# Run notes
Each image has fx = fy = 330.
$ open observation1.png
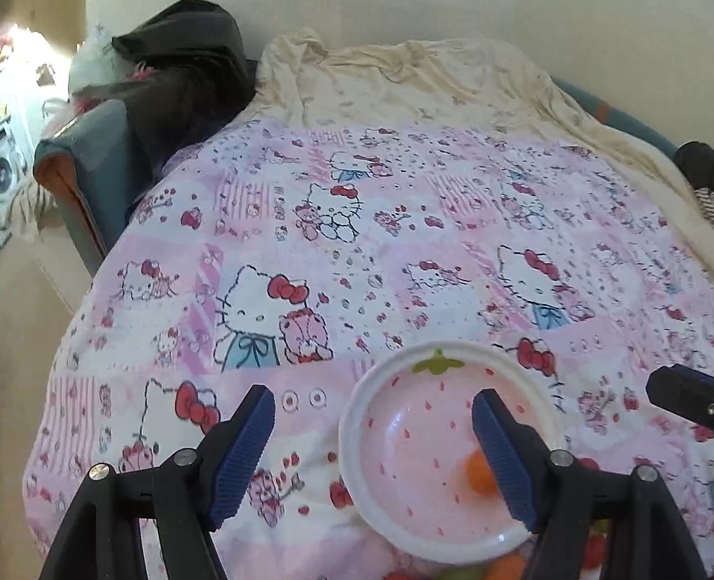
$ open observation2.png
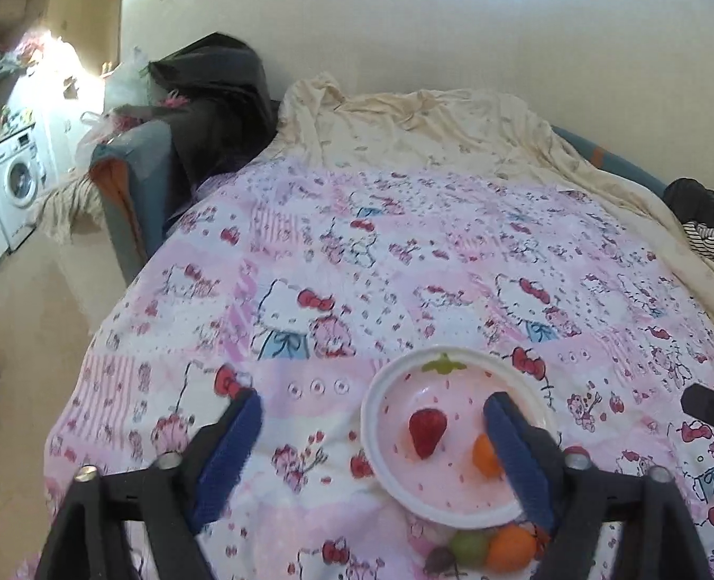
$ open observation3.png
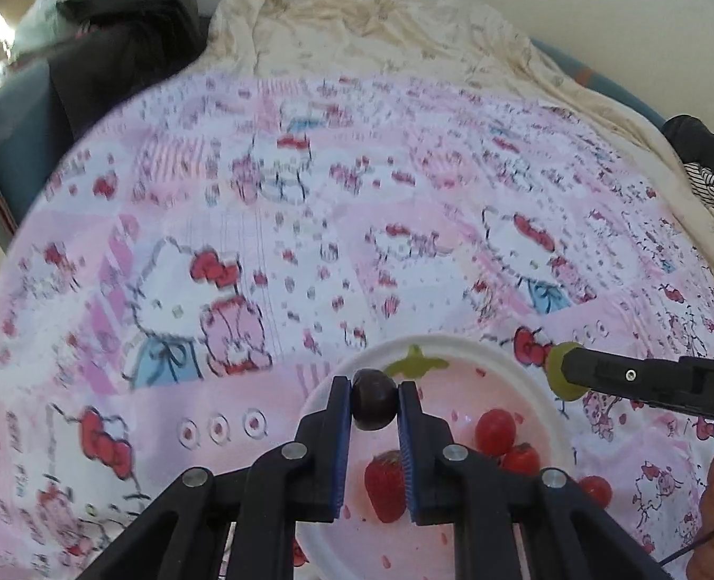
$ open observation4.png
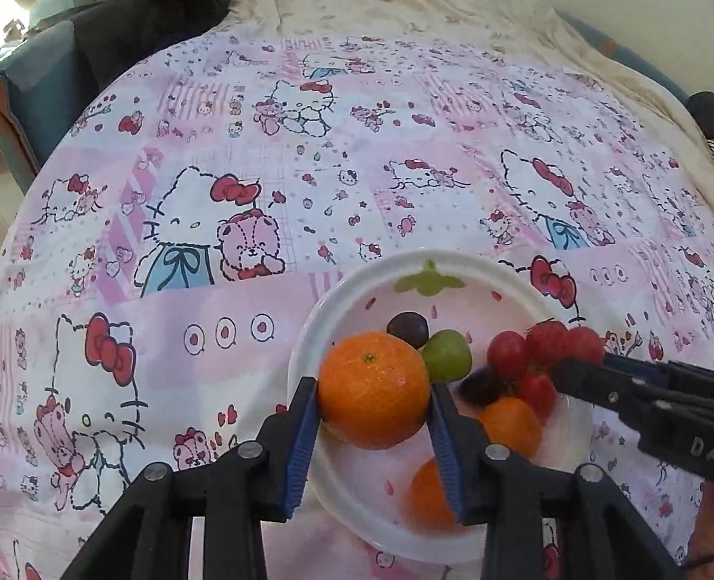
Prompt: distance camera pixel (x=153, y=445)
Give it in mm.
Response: 150 mm.

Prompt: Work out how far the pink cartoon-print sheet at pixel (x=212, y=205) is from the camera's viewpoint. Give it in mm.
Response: 232 mm.

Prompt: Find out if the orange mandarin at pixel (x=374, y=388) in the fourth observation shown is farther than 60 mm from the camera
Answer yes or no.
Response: Yes.

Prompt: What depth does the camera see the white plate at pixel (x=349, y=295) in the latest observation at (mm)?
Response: 200 mm.

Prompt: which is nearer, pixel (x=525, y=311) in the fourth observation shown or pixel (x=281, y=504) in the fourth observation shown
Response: Pixel (x=281, y=504) in the fourth observation shown.

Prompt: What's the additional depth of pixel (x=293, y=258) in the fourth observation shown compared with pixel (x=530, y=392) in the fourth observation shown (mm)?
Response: 36 mm.

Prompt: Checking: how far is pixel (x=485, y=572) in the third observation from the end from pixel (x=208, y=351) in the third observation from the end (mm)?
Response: 320 mm.

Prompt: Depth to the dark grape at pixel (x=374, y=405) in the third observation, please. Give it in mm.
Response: 110 mm.

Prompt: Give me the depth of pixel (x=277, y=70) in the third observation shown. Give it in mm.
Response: 642 mm.

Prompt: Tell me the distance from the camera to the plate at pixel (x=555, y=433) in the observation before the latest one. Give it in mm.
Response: 192 mm.

